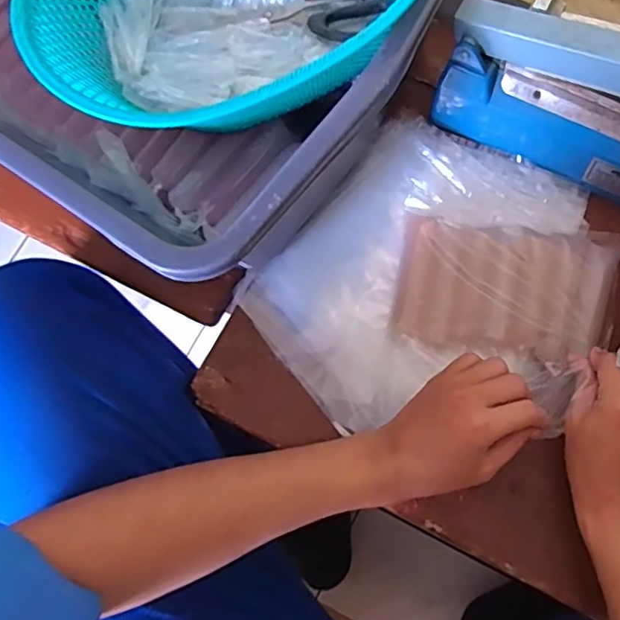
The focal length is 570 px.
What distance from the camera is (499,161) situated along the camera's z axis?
0.50m

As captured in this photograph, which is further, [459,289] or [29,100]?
[29,100]

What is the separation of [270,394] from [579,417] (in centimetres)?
24.9

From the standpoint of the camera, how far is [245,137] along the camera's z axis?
19.07 inches

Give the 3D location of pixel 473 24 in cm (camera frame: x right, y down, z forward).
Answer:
(12.8, -22.2, 41.4)

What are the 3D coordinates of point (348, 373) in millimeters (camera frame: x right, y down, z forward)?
(38, 51, 489)

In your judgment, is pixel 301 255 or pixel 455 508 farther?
pixel 301 255

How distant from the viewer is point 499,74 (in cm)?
43.6

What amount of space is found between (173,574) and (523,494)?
263 millimetres

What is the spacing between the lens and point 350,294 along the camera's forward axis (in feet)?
1.68

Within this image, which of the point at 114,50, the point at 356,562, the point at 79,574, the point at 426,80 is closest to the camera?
the point at 79,574

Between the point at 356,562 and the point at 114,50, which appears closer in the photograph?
the point at 114,50

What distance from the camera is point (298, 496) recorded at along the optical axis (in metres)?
0.41

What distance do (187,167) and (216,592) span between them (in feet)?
1.09

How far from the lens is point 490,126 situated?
481mm

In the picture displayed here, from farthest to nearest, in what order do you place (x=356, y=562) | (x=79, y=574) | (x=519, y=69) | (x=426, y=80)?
(x=356, y=562)
(x=426, y=80)
(x=519, y=69)
(x=79, y=574)

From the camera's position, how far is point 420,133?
1.689 feet

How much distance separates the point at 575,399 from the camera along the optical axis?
42.4 cm

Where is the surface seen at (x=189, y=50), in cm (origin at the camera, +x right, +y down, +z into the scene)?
(-8.9, -20.6, 46.1)

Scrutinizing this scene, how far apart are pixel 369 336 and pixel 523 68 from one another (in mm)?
257

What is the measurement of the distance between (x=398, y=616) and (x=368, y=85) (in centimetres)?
63.1

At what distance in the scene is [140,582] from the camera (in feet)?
1.29

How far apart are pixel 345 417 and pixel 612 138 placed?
314 millimetres
